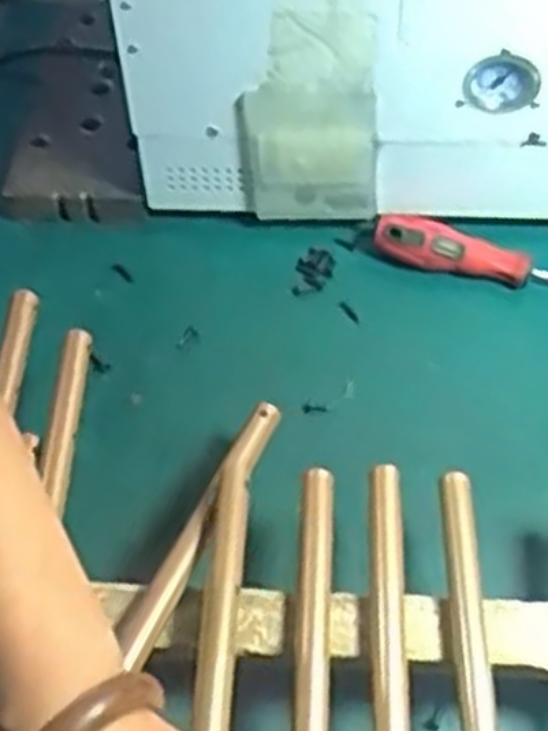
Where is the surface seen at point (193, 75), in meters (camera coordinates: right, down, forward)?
(-0.051, -0.182, 0.668)

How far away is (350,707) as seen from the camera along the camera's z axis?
55.5 centimetres

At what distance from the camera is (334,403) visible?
2.210 ft

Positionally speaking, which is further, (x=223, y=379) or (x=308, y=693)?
(x=223, y=379)

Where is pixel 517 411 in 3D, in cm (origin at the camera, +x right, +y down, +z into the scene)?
(14.8, 2.8, 66.0)

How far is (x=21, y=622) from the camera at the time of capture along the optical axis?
0.406m

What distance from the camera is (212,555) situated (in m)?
0.543

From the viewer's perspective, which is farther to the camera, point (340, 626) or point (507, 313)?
point (507, 313)

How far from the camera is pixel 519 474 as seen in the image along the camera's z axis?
629 millimetres

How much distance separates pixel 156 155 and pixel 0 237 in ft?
0.451

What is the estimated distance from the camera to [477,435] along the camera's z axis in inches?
25.58

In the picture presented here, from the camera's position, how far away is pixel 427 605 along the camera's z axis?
53.8cm

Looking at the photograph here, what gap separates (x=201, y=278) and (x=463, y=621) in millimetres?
319

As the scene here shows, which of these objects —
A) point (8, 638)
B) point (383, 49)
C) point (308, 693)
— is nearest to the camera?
point (8, 638)

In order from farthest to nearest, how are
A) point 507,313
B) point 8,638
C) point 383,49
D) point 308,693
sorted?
point 507,313 > point 383,49 > point 308,693 > point 8,638

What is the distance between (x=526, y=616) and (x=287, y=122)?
34.0 cm

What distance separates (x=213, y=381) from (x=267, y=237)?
128 mm

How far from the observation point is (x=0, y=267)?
2.517ft

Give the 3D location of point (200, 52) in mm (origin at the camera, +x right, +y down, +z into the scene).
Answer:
(-45, -192, 652)

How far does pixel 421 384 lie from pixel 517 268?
0.361 ft

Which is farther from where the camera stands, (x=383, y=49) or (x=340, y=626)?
(x=383, y=49)

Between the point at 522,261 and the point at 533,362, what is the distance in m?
0.071

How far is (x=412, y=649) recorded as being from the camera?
0.531 meters
